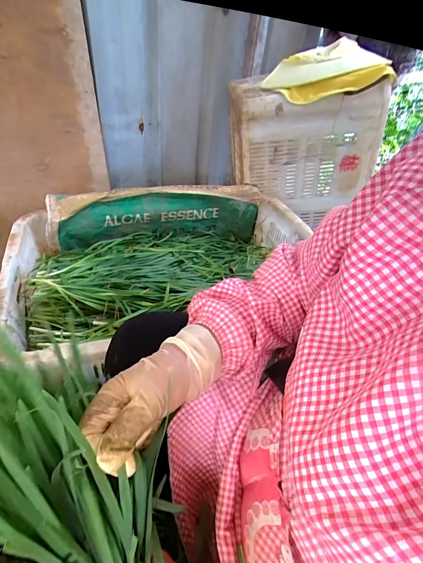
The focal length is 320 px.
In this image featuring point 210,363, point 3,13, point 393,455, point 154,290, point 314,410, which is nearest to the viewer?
point 393,455

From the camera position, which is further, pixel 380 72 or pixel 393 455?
pixel 380 72

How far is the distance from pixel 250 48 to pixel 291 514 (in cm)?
113.2

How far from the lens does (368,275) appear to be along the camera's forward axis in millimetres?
205

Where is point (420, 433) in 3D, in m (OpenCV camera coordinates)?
(0.106, 0.077, 0.163)

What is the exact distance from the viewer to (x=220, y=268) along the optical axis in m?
0.791

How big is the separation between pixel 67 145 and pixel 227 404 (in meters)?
0.996

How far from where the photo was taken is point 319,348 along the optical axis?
23.7 centimetres

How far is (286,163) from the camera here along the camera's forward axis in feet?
2.861

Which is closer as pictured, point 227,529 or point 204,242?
point 227,529

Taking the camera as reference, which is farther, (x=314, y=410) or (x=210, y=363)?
(x=210, y=363)

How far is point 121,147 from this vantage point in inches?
45.79

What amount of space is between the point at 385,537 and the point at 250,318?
0.681ft

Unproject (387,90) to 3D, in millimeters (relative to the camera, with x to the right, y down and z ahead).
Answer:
(405, -438, 736)

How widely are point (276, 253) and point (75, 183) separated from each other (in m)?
0.949

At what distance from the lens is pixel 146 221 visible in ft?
2.791

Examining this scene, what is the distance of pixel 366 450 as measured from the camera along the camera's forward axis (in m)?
0.160

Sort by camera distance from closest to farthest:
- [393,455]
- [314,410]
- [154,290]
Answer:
[393,455] → [314,410] → [154,290]

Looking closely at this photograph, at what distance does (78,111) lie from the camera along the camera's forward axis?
3.198 feet

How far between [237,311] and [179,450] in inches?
7.12

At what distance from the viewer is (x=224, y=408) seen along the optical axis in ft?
1.155

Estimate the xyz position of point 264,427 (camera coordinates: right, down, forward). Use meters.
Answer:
(0.053, 0.145, 0.319)

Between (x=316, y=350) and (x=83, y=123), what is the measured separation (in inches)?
41.68
